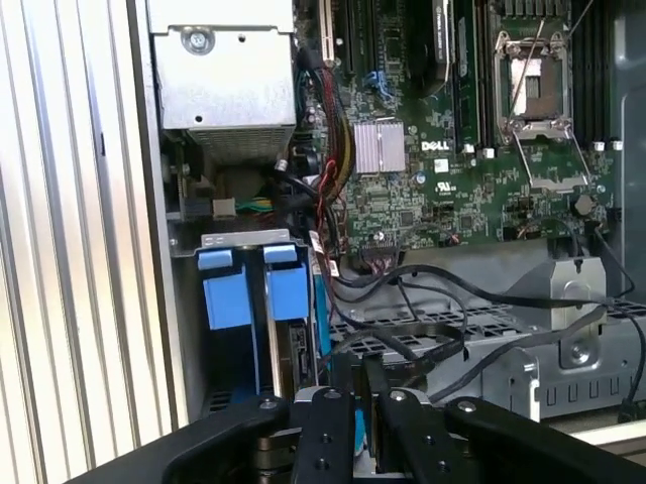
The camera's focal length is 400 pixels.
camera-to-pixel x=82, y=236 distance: 32.7 cm
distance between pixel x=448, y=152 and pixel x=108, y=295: 32.2 cm
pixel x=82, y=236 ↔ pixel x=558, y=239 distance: 44.1 cm
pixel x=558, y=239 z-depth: 39.8 cm
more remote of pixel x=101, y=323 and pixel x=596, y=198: Pixel x=596, y=198
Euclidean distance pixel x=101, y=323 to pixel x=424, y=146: 31.7 cm
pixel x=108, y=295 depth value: 33.3 cm
